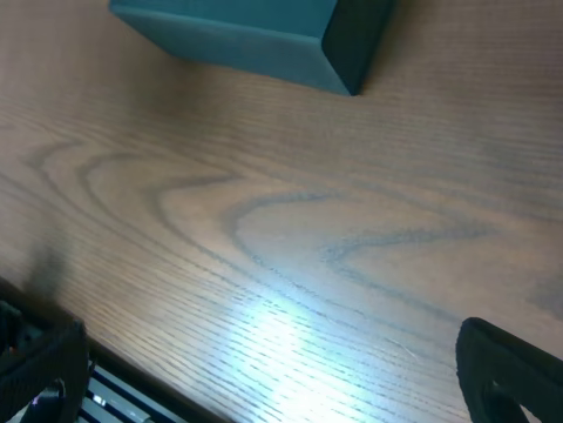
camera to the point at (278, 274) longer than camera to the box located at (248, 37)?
Yes.
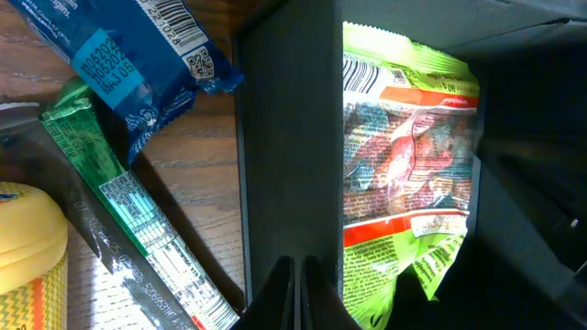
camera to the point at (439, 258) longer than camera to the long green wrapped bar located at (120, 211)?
Yes.
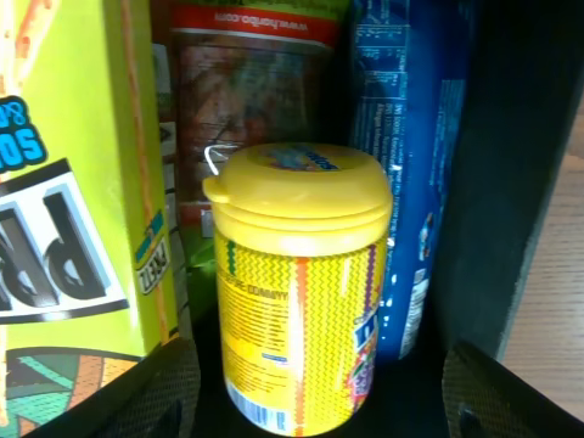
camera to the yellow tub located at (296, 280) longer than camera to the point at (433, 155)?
No.
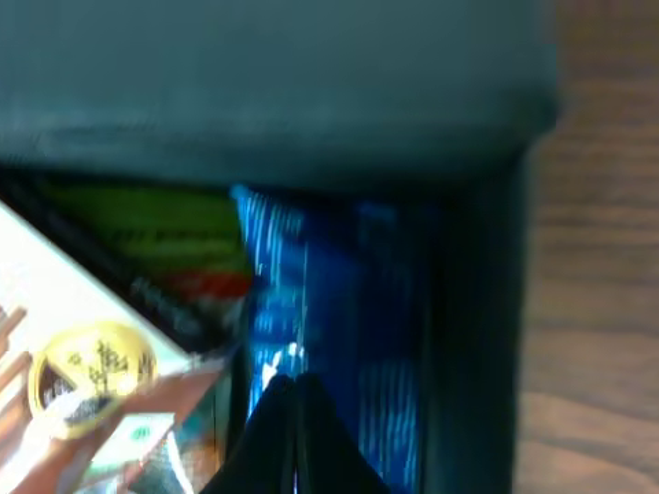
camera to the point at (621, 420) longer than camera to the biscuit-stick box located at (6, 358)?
Yes.
